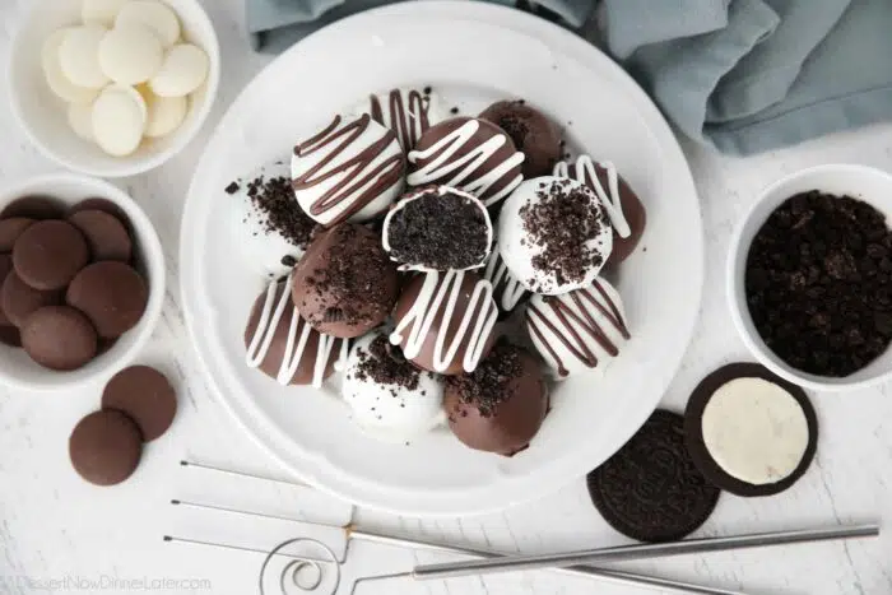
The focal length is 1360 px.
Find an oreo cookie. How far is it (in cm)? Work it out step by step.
Position in the image: (654, 484)
Edges: (646, 540), (663, 409)
Apparent size = √((663 − 646)² + (540 − 409)²) = 132 px
Real size ≈ 4.6 cm
Depth = focal length × real size / apparent size = 1360 × 4.6 / 132 = 47.4 cm
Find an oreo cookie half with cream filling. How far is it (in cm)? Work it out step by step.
Position in the image: (751, 430)
Edges: (697, 385), (802, 475)
Apparent size = √((802 − 697)² + (475 − 385)²) = 138 px
Real size ≈ 4.7 cm
Depth = focal length × real size / apparent size = 1360 × 4.7 / 138 = 46.3 cm
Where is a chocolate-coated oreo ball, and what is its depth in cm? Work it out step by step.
Position in the image: (467, 159)
Edges: (410, 150), (520, 167)
Apparent size = √((520 − 410)² + (167 − 150)²) = 111 px
Real size ≈ 3.4 cm
Depth = focal length × real size / apparent size = 1360 × 3.4 / 111 = 41.7 cm
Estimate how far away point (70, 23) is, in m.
0.469
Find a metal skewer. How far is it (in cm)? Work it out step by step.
Position in the image: (645, 552)
Edges: (412, 575), (878, 529)
Apparent size = √((878 − 412)² + (575 − 529)²) = 468 px
Real size ≈ 16.0 cm
Depth = focal length × real size / apparent size = 1360 × 16.0 / 468 = 46.5 cm
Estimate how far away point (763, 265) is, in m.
0.443
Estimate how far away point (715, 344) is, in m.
0.469
